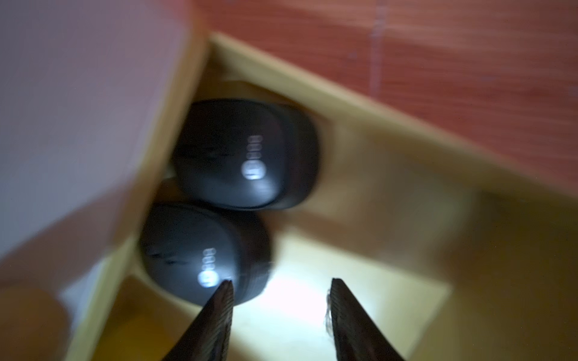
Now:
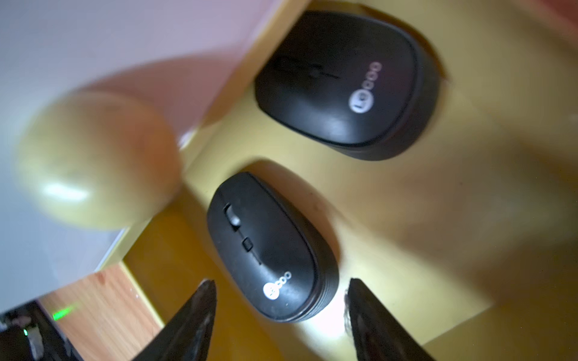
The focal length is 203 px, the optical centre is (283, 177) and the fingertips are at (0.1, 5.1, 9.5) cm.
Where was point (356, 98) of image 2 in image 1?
[246, 169]
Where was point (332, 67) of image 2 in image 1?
[223, 147]
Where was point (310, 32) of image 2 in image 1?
[200, 121]
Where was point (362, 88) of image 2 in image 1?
[248, 159]
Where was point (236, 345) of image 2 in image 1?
out of view
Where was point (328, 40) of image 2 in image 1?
[213, 125]
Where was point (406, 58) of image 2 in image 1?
[276, 126]
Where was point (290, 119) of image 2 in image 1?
[209, 197]
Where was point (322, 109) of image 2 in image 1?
[229, 183]
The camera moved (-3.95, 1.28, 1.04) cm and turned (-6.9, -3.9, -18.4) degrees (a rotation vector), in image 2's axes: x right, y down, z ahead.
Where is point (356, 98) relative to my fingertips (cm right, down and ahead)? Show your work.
Match in image 1: (246, 169)
Lens distortion: small
Without the rotation = (246, 169) rotated by (6.9, 3.9, 18.4) degrees = (268, 136)
Parallax in x = 268 − 356 = -88 px
Pixels from centre = 268 − 283 = -15 px
Depth = (focal length × move right − pixels from centre × move ahead) / parallax = (203 × (-3.95) − (-15) × 1.04) / (-88) = (-801.85 − (-15.6)) / (-88) = -786.25 / (-88) = 8.9 cm
Right of the camera ≈ 3.2 cm
Down from the camera ≈ -3.2 cm
Offset = (right, down, depth) − fingertips = (3.2, -3.2, 8.9) − (0.1, 5.1, 9.5) = (3.1, -8.3, -0.6) cm
Would closing now pinch that exact spot? no
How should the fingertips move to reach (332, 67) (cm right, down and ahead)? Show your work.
Match in image 1: (223, 147)
Lens distortion: small
Without the rotation = (223, 147) rotated by (6.9, 3.9, 18.4) degrees = (253, 107)
Parallax in x = 253 − 332 = -79 px
Pixels from centre = 253 − 283 = -30 px
Depth = (focal length × move right − pixels from centre × move ahead) / parallax = (203 × (-3.95) − (-30) × 1.04) / (-79) = (-801.85 − (-31.2)) / (-79) = -770.65 / (-79) = 9.8 cm
Right of the camera ≈ 2.4 cm
Down from the camera ≈ -4.9 cm
Offset = (right, down, depth) − fingertips = (2.4, -4.9, 9.8) − (0.1, 5.1, 9.5) = (2.3, -10.0, 0.3) cm
Would closing now pinch that exact spot? no
